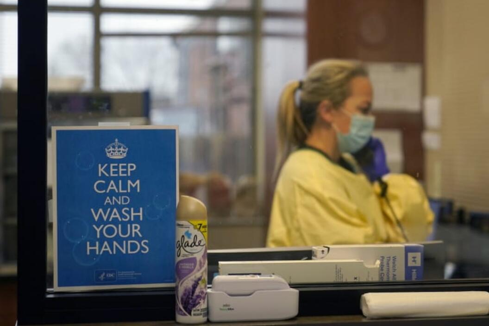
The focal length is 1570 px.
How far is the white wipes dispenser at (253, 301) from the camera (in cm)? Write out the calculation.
Edge pixels: (207, 298), (299, 298)
Real size ≈ 15.6 cm
Size in pixels = 299 - 207 = 92 px
Depth = focal length × real size / size in pixels = 1570 × 15.6 / 92 = 266.2 cm
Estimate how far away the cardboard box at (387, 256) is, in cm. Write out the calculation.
Edge pixels: (312, 258), (423, 258)
Real size ≈ 20.1 cm
Size in pixels = 423 - 312 = 111 px
Depth = focal length × real size / size in pixels = 1570 × 20.1 / 111 = 284.3 cm
